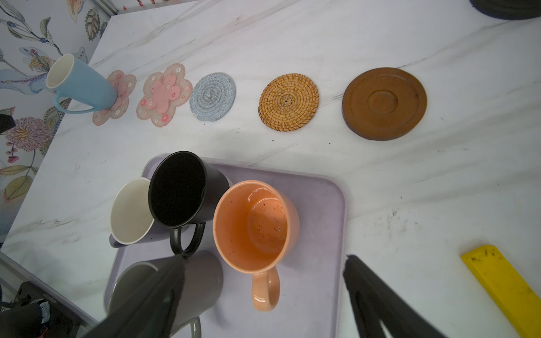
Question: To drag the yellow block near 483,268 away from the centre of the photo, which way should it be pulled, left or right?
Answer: Right

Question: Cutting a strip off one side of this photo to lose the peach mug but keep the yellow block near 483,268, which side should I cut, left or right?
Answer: Left

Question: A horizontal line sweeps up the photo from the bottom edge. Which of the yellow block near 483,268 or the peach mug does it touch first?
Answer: The yellow block

